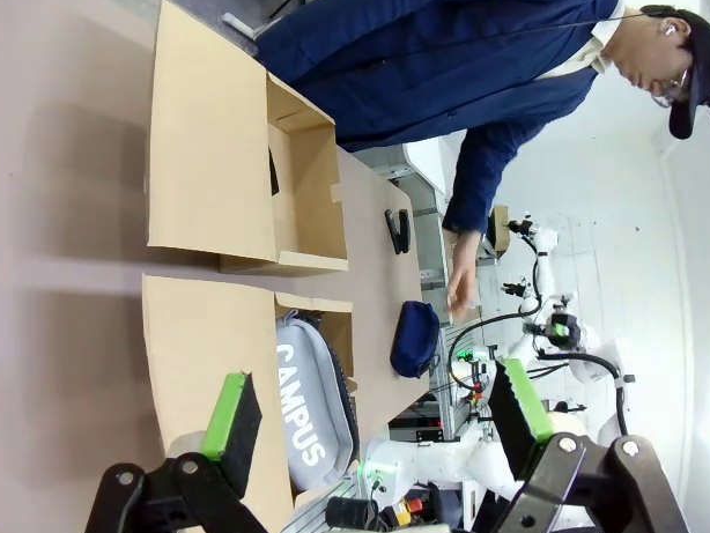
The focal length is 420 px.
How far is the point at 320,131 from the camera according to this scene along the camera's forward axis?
2.116ft

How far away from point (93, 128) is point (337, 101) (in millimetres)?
515

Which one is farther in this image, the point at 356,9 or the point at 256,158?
the point at 356,9

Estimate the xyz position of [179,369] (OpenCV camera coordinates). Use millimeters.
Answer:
(-125, 73, 275)

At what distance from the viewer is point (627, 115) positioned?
2.885 m

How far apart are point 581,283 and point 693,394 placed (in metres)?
1.442

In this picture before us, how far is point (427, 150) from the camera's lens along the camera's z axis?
1671 mm

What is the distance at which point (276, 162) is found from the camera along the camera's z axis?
627 mm

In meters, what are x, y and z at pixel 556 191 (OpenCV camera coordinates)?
(1.829, -0.684, 3.469)

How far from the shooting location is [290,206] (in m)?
0.652

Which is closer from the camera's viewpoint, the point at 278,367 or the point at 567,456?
the point at 567,456

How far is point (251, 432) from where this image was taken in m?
0.128

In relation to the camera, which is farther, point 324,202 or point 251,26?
point 251,26

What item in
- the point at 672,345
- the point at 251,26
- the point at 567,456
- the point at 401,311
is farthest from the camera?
the point at 672,345

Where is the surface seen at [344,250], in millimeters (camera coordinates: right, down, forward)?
(-16, -24, 625)

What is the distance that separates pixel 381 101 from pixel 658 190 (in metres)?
3.468

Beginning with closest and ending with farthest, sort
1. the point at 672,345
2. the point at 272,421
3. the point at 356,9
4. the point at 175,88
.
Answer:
1. the point at 175,88
2. the point at 272,421
3. the point at 356,9
4. the point at 672,345

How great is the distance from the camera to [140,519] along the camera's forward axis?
80mm

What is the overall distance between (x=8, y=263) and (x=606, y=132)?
13.343 feet

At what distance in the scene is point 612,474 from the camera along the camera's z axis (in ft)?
0.273

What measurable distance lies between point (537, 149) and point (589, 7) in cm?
337.0

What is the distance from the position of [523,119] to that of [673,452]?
3495 mm

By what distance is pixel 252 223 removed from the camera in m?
0.414
